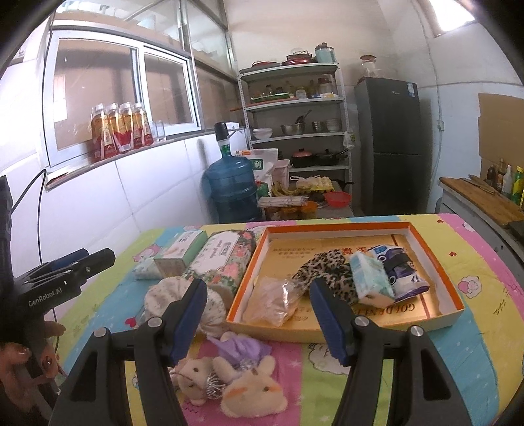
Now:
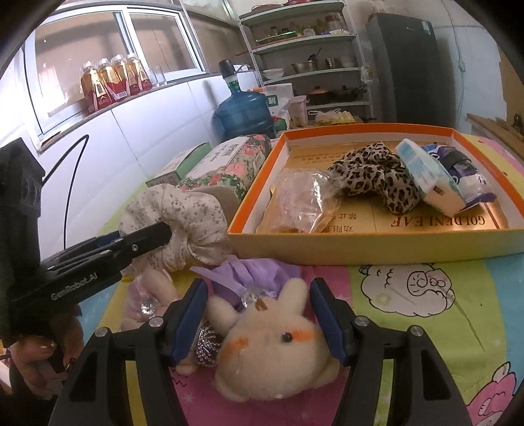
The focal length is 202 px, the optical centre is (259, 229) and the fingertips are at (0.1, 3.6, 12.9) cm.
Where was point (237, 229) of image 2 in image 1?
[232, 317]
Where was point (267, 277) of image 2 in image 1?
[252, 350]
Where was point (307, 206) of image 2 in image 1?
[278, 308]
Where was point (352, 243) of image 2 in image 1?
[305, 333]
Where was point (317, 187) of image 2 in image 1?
[286, 295]
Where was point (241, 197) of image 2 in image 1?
[234, 293]
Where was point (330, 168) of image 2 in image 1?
[297, 274]
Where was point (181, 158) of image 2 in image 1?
[185, 245]
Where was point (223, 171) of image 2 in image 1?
[221, 272]
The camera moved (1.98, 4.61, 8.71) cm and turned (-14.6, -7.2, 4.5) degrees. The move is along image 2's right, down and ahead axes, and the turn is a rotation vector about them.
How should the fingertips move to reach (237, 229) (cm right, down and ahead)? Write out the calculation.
Same point in image 1: (232, 317)
Lens distortion: too large to triangulate
Depth by eye ≈ 15.5 cm
Right of the camera = (x − centre x) × depth / focal length = (237 − 259) × 15.5 / 202 = -1.7 cm
Down from the camera = (y − centre y) × depth / focal length = (229 − 229) × 15.5 / 202 = 0.0 cm
From the fingertips = (right, down, depth) − fingertips = (-1.7, 0.0, 15.5) − (0.1, 3.6, 12.9) = (-1.8, -3.6, 2.6) cm
Between the fingers? no
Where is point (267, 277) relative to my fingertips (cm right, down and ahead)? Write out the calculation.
Same point in image 1: (252, 350)
Lens distortion: too large to triangulate
Depth by eye ≈ 11.8 cm
Right of the camera = (x − centre x) × depth / focal length = (267 − 259) × 11.8 / 202 = 0.5 cm
Down from the camera = (y − centre y) × depth / focal length = (277 − 229) × 11.8 / 202 = 2.8 cm
From the fingertips = (right, down, depth) − fingertips = (0.5, 2.8, 11.8) − (0.1, 3.6, 12.9) = (0.4, -0.8, -1.1) cm
Between the fingers? maybe
